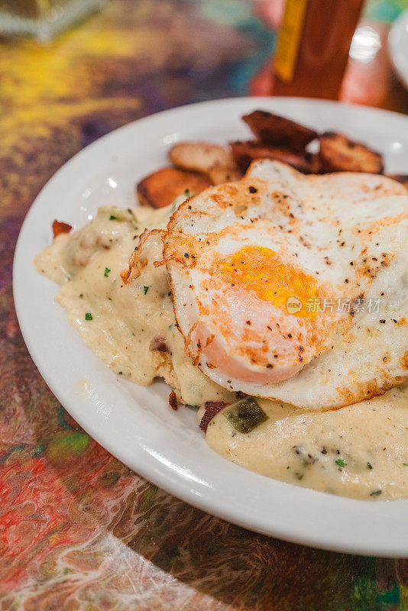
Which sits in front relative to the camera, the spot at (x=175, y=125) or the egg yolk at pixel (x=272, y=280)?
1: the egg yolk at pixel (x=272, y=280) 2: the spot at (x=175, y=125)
1: the egg yolk at pixel (x=272, y=280)
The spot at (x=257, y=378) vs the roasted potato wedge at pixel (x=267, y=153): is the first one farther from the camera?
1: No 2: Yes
1: No
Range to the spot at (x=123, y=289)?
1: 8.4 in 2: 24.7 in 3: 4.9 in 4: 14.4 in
4: 14.4 in
